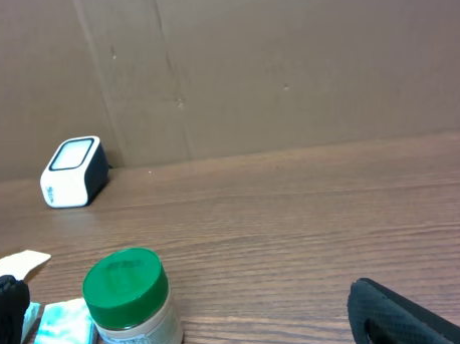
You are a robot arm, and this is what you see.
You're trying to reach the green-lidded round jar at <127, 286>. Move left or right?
left
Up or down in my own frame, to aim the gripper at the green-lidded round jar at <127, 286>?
down
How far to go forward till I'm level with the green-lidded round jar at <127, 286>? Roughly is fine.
5 inches
